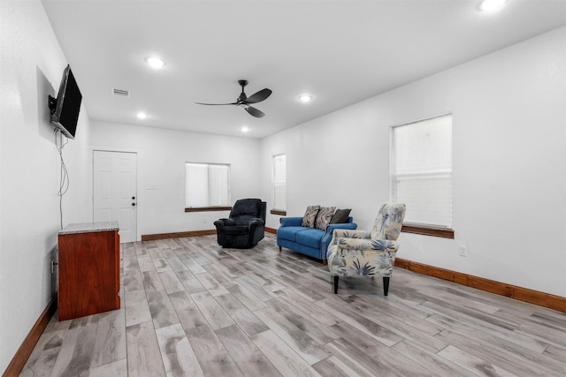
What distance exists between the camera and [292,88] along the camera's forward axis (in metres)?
4.01

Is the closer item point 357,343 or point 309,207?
point 357,343

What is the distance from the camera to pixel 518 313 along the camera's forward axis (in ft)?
8.13

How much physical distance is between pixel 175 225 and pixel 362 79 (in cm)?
515

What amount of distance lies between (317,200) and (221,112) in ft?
8.41

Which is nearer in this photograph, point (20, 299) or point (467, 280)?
point (20, 299)

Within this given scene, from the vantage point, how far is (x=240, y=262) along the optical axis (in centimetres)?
425

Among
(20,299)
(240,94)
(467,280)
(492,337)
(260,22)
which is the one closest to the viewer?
(20,299)

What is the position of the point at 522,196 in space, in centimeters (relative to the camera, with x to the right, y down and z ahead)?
(249, 8, 281)

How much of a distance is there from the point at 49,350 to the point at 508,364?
314 cm

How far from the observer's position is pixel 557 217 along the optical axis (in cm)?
259

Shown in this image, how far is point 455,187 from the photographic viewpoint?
3.34 metres

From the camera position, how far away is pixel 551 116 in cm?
263

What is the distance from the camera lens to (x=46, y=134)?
7.87 feet

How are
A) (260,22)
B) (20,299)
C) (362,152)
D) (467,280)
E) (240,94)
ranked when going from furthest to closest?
(362,152) → (240,94) → (467,280) → (260,22) → (20,299)

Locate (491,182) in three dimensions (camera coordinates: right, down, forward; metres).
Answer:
(2.33, -0.07, 3.03)

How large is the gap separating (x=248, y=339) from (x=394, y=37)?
3067 mm

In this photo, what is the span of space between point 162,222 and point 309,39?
17.2ft

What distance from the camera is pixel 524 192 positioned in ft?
9.16

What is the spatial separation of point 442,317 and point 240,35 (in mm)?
3245

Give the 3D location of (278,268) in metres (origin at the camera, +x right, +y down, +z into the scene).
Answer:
(-0.07, 1.17, 3.91)

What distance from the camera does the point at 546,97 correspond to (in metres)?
2.66
